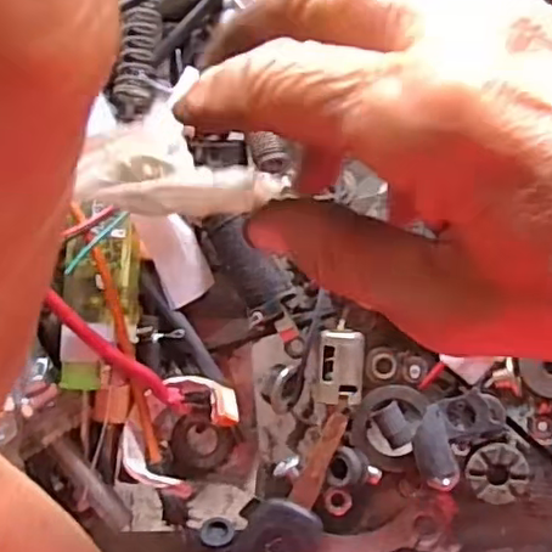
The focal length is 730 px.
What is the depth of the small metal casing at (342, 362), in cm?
26.4
